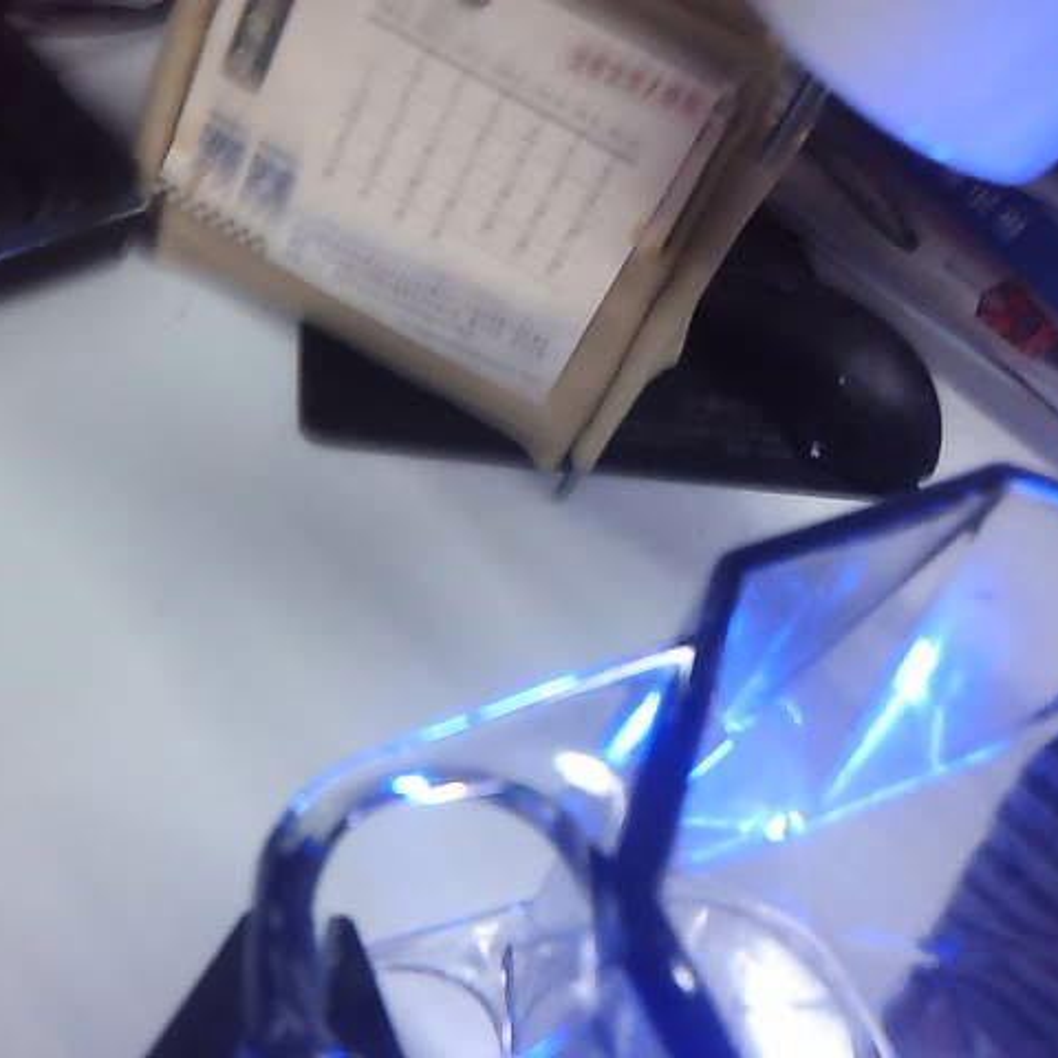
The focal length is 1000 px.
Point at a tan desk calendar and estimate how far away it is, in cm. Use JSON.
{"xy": [499, 192], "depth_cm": 31.8}
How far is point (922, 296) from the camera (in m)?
0.477
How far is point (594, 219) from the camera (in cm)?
31.2
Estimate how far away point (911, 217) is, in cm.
46.2
